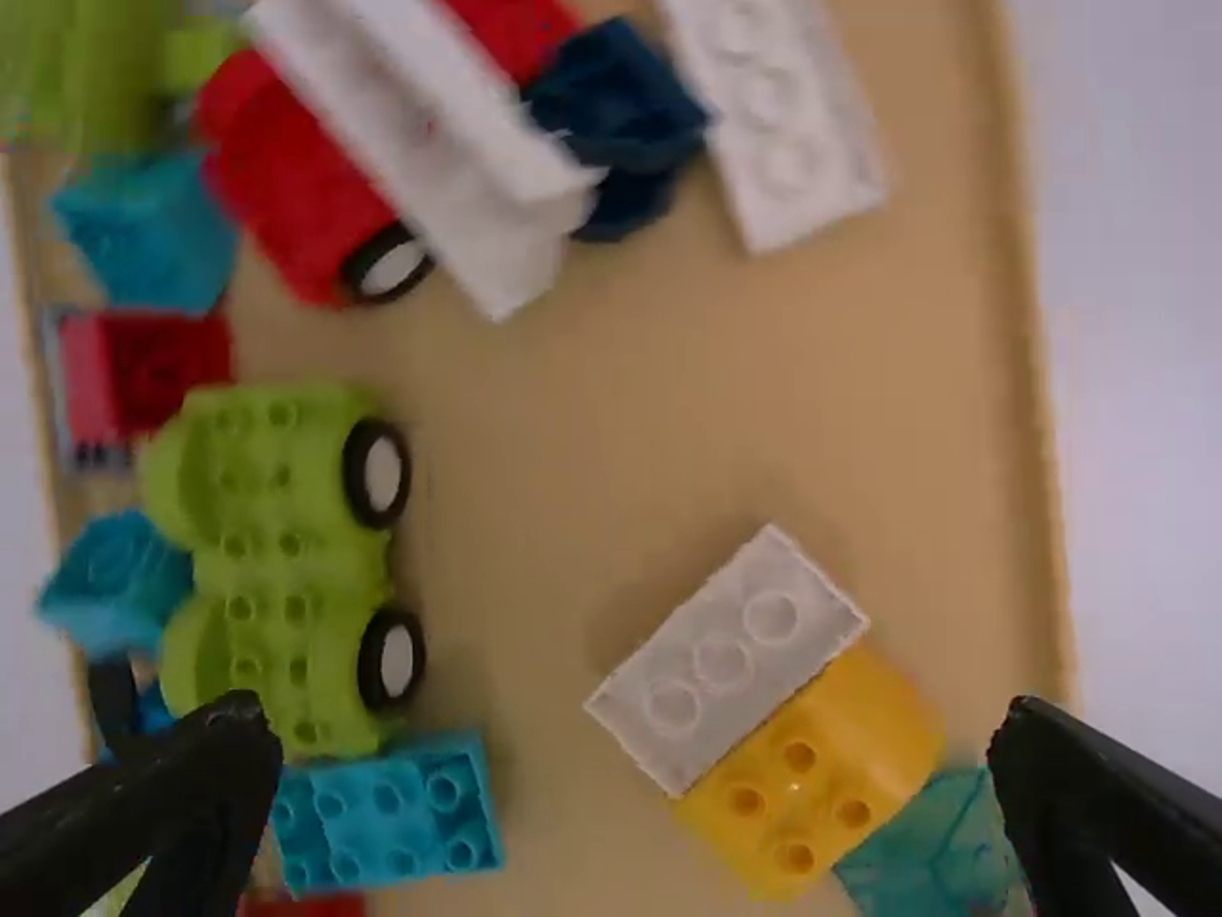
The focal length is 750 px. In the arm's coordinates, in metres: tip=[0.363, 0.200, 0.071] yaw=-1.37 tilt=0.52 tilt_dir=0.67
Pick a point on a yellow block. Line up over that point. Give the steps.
Yellow block: pixel (842, 755)
Going straight down, the gripper lands at: (718, 613)
Gap right in the image: about 0.028 m
Gap up in the image: about -0.029 m
Image right, in the arm's axes = (cos(yaw), sin(yaw)) = (cos(-1.37), sin(-1.37)) = (0.199, -0.980)
Image up, in the arm's axes = (-sin(yaw), cos(yaw)) = (0.980, 0.199)
Move = gap right * image right + gap up * image up = 0.028 * (0.199, -0.980) + (-0.029) * (0.980, 0.199) = (-0.023, -0.033) m
Target = tip + move = (0.363, 0.200) + (-0.023, -0.033) = (0.340, 0.167) m
Distance to move = sqrt((-0.023)^2 + (-0.033)^2) = 0.040 m
Lined up before moving (within 0.02 m)? 0.040 >= 0.02, so no
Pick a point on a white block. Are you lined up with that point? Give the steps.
White block: pixel (760, 629)
Going straight down, the gripper lands at: (718, 613)
Gap right in the image: about 0.010 m
Gap up in the image: about -0.003 m
Image right, in the arm's axes = (cos(yaw), sin(yaw)) = (cos(-1.37), sin(-1.37)) = (0.199, -0.980)
Image up, in the arm's axes = (-sin(yaw), cos(yaw)) = (0.980, 0.199)
Move = gap right * image right + gap up * image up = 0.010 * (0.199, -0.980) + (-0.003) * (0.980, 0.199) = (-0.001, -0.010) m
Target = tip + move = (0.363, 0.200) + (-0.001, -0.010) = (0.362, 0.190) m
Distance to move = sqrt((-0.001)^2 + (-0.010)^2) = 0.010 m
Lined up (within 0.02 m)? 0.010 < 0.02, so yes
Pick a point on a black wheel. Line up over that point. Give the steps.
Black wheel: pixel (392, 262)
Going straight down, the gripper lands at: (718, 613)
Gap right in the image: about -0.079 m
Gap up in the image: about 0.085 m
Image right, in the arm's axes = (cos(yaw), sin(yaw)) = (cos(-1.37), sin(-1.37)) = (0.199, -0.980)
Image up, in the arm's axes = (-sin(yaw), cos(yaw)) = (0.980, 0.199)
Move = gap right * image right + gap up * image up = -0.079 * (0.199, -0.980) + 0.085 * (0.980, 0.199) = (0.068, 0.094) m
Target = tip + move = (0.363, 0.200) + (0.068, 0.094) = (0.431, 0.294) m
Distance to move = sqrt(0.068^2 + 0.094^2) = 0.116 m
Lined up before moving (within 0.02 m)? 0.116 >= 0.02, so no
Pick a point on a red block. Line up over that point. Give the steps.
Red block: pixel (134, 363)
Going straight down, the gripper lands at: (718, 613)
Gap right in the image: about -0.151 m
Gap up in the image: about 0.062 m
Image right, in the arm's axes = (cos(yaw), sin(yaw)) = (cos(-1.37), sin(-1.37)) = (0.199, -0.980)
Image up, in the arm's axes = (-sin(yaw), cos(yaw)) = (0.980, 0.199)
Move = gap right * image right + gap up * image up = -0.151 * (0.199, -0.980) + 0.062 * (0.980, 0.199) = (0.031, 0.160) m
Target = tip + move = (0.363, 0.200) + (0.031, 0.160) = (0.394, 0.360) m
Distance to move = sqrt(0.031^2 + 0.160^2) = 0.163 m
Lined up before moving (within 0.02 m)? 0.163 >= 0.02, so no
